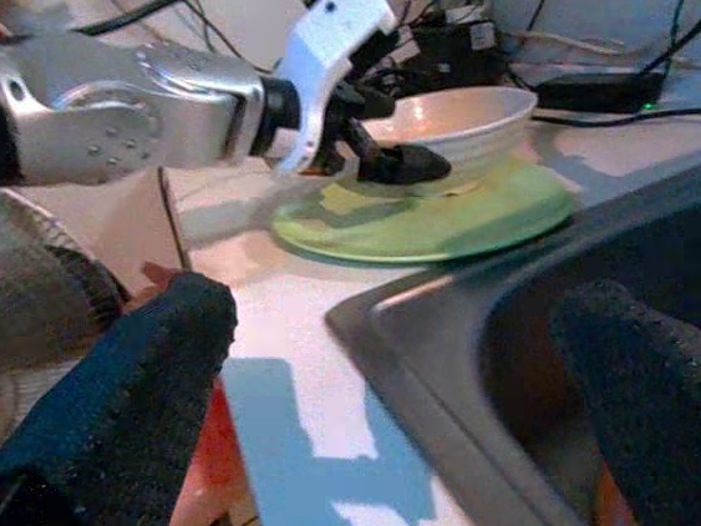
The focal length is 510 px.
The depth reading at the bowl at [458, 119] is 0.45 meters.
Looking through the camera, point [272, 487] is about 0.21 meters away.
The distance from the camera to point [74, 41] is 0.23 meters.
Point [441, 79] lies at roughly 0.73 meters from the camera.
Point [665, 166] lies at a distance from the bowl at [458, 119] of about 0.18 meters.
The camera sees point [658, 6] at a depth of 0.49 meters.
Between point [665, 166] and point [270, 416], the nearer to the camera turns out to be point [270, 416].
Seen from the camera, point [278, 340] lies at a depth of 0.30 meters.
